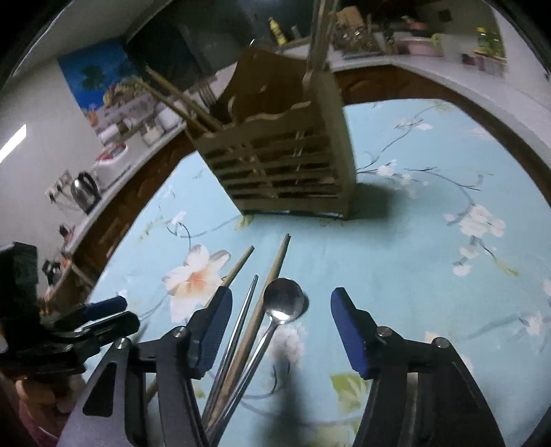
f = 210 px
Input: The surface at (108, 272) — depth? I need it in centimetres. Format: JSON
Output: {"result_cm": 34.4}
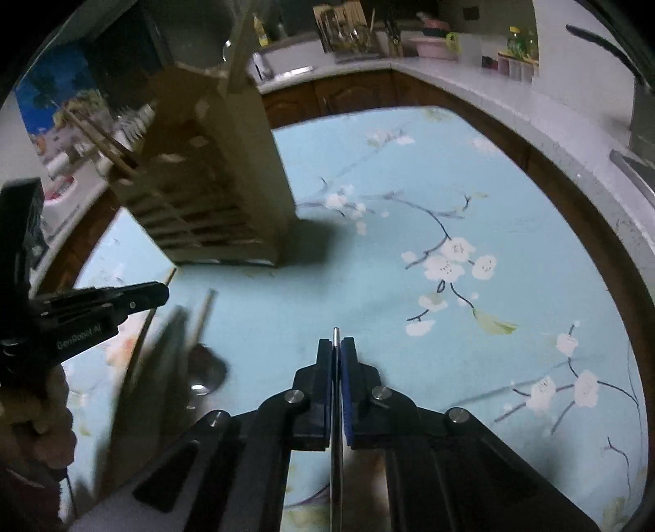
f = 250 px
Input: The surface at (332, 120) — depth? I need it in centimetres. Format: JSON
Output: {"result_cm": 40.7}
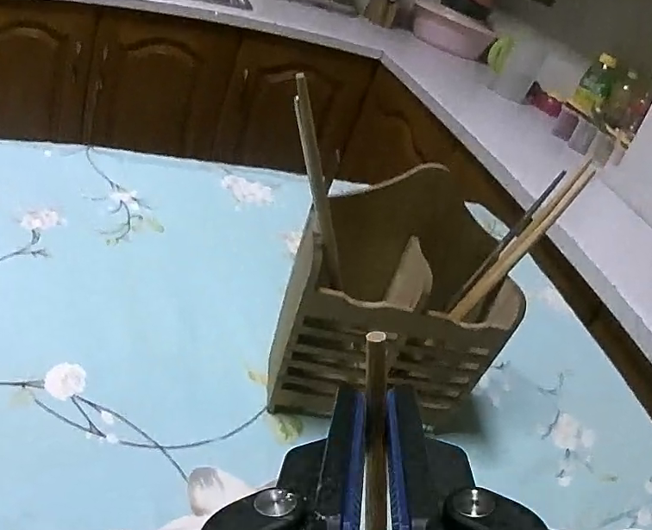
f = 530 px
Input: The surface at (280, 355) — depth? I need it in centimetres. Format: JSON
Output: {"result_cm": 35.3}
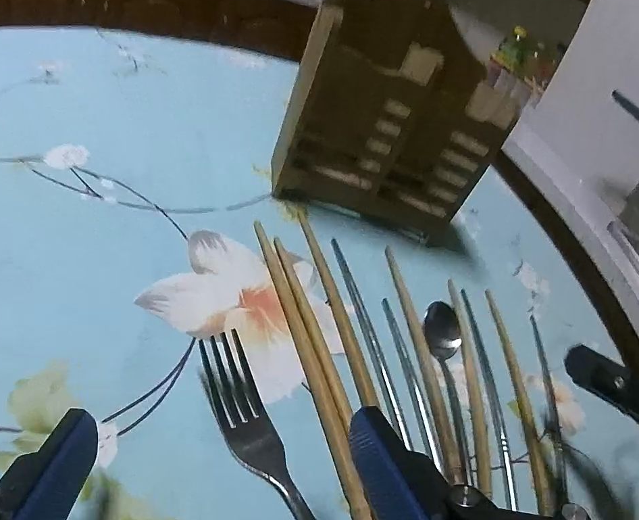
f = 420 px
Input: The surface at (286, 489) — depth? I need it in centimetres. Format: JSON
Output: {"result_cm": 15.2}
